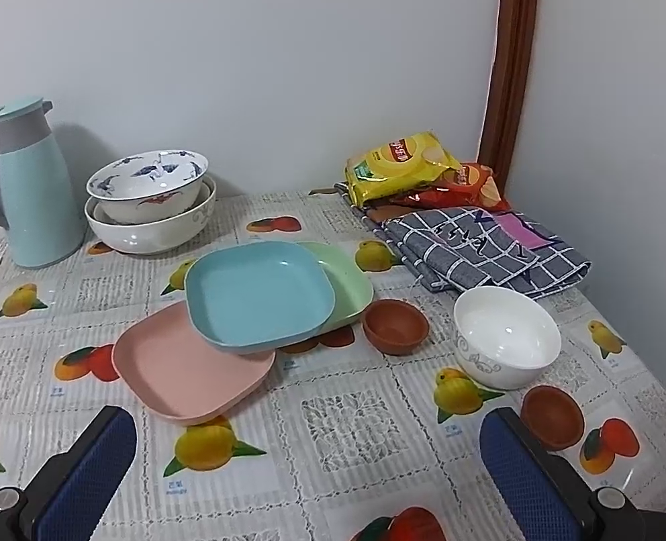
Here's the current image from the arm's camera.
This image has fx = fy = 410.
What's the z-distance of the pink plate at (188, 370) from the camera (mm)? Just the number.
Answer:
379
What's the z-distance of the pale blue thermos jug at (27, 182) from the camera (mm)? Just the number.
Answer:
439
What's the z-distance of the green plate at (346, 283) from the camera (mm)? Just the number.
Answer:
510
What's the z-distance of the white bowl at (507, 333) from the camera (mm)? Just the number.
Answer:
436
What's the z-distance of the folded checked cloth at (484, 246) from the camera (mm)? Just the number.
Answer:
573
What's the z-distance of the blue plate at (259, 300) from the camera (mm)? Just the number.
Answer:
422
